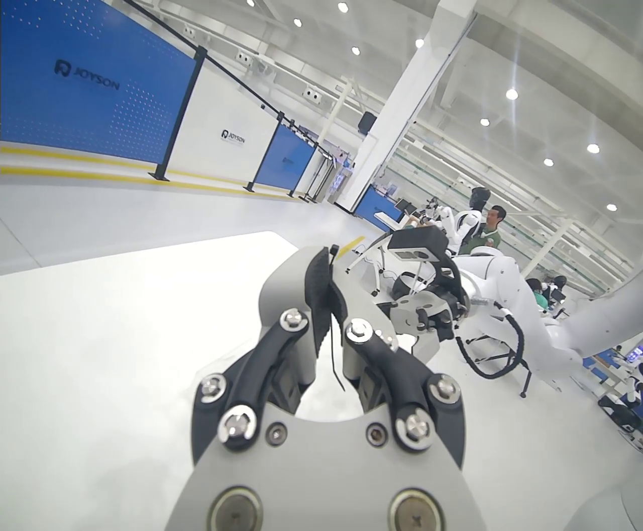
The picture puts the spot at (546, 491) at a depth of 4.5 ft.
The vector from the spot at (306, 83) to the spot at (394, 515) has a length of 20.9 ft.
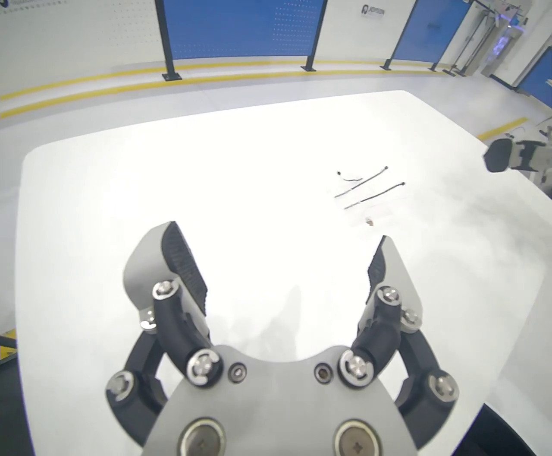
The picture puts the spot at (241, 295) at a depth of 0.7 ft.
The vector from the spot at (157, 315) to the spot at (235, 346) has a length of 0.5 ft.
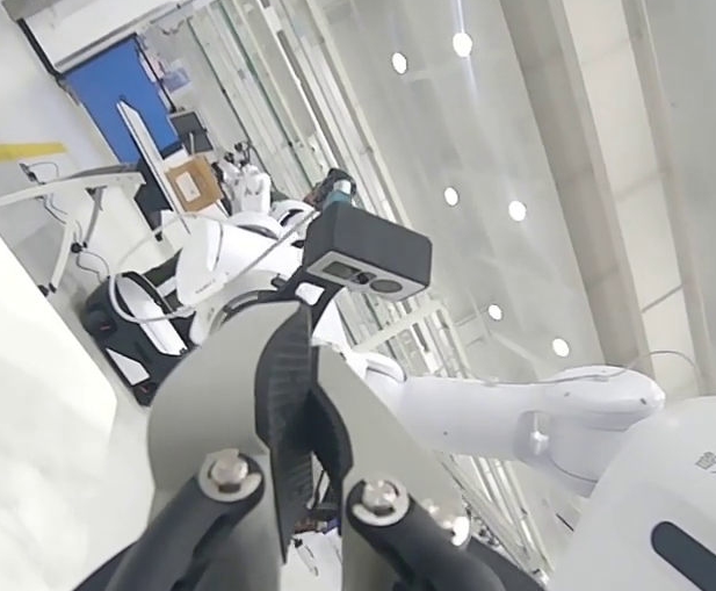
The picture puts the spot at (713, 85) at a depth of 11.5 ft.
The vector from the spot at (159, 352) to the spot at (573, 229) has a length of 12.2 ft.
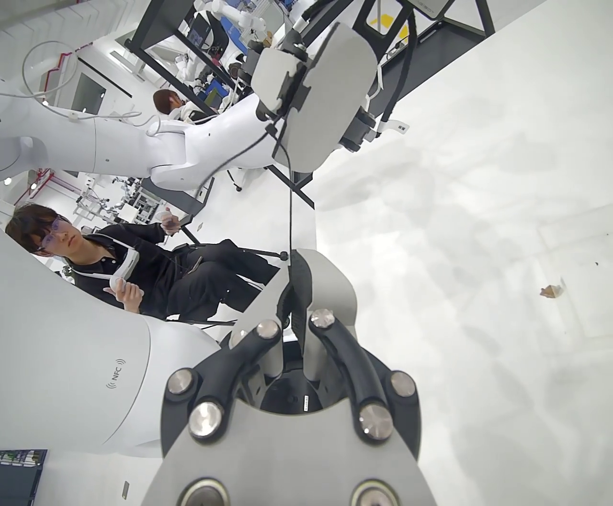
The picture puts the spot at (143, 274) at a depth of 3.4 ft.
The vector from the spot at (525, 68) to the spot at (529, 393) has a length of 1.3 ft.
